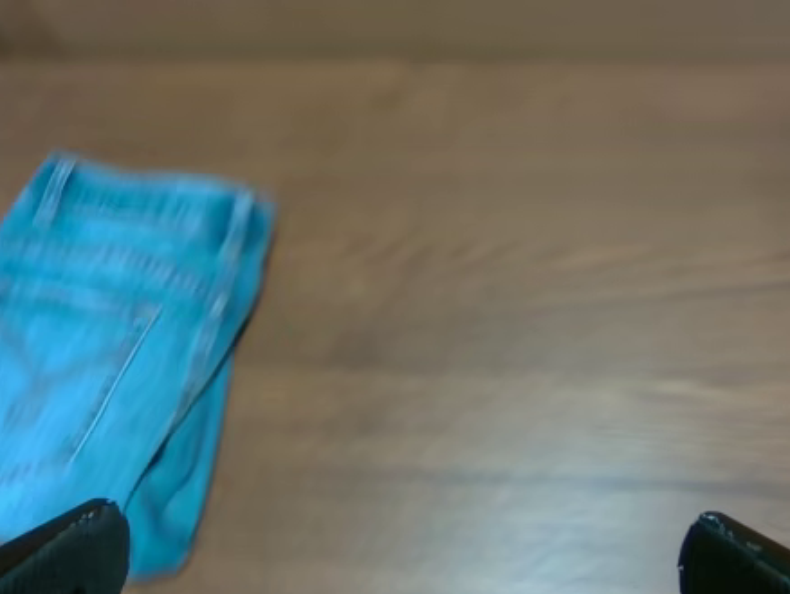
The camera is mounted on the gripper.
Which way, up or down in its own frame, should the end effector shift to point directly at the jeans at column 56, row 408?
Down
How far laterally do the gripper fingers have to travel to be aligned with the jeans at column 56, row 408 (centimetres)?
Left by 23.5 centimetres
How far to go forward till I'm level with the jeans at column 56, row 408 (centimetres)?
About 25.3 centimetres
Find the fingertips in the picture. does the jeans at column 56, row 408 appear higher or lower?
Higher
